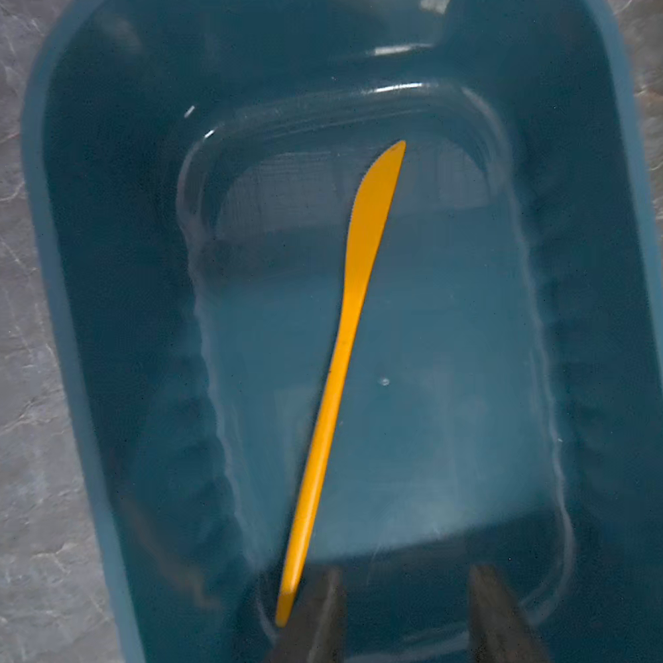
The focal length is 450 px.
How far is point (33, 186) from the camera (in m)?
0.118
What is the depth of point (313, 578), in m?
0.185
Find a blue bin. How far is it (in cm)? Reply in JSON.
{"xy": [99, 225], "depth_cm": 13.5}
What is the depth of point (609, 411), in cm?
15.5
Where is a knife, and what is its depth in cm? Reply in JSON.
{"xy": [339, 362], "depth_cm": 18.1}
